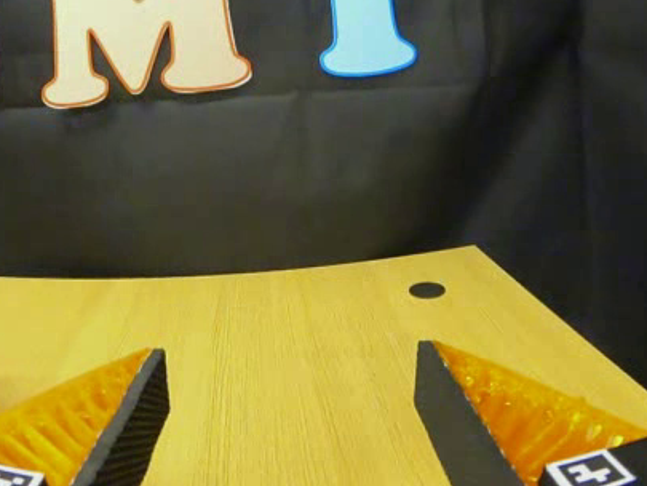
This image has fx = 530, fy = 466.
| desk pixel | (286,355) |
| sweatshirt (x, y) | no sweatshirt in view |
